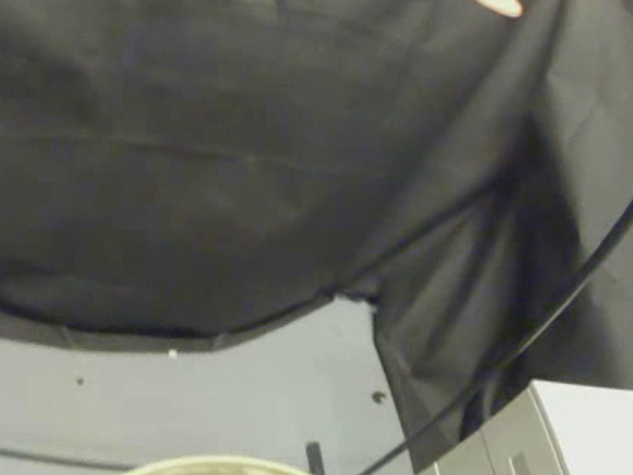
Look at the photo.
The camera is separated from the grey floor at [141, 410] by 38 inches.
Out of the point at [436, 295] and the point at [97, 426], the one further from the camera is the point at [436, 295].
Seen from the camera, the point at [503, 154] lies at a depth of 45 inches.
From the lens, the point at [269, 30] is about 33 inches away.
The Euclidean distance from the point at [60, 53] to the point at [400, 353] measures 51 inches.
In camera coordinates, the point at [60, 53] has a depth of 29 inches.
